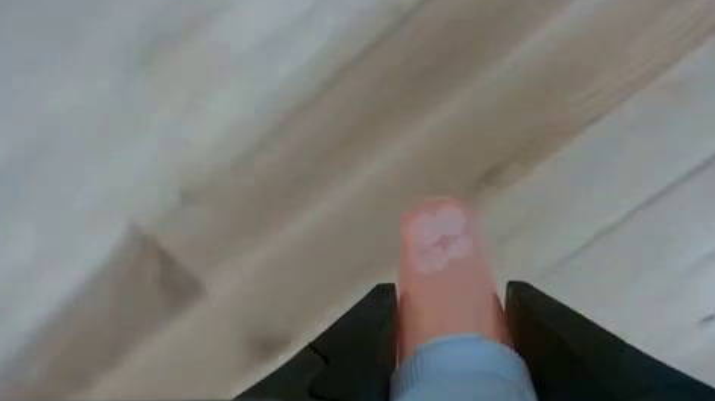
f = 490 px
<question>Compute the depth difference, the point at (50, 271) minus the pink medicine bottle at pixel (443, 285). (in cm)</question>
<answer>10.6</answer>
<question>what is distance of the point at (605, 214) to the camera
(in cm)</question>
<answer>19.7</answer>
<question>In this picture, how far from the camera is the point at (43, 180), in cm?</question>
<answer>19.2</answer>
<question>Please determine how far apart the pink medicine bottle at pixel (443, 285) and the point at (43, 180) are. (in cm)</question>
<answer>16.4</answer>
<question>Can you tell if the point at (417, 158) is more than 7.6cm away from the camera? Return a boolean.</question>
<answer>true</answer>
